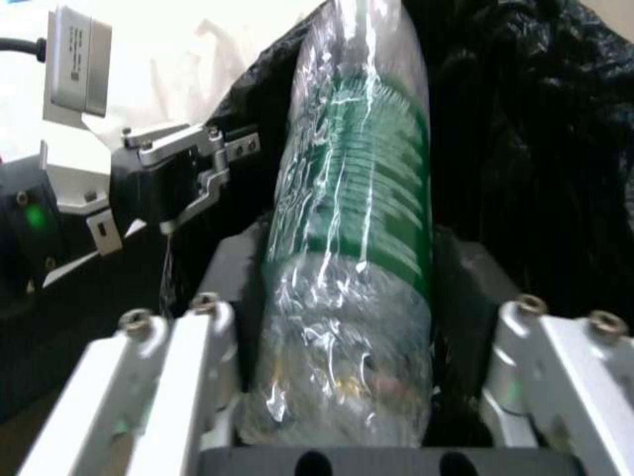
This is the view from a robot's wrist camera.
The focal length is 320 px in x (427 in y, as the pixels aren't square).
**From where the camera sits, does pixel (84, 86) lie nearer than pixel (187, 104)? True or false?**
True.

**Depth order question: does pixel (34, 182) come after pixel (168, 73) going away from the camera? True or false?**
False.

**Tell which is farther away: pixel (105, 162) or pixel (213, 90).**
Pixel (213, 90).

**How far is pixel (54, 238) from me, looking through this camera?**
18.5cm.

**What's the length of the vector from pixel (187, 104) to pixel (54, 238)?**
30.4cm.

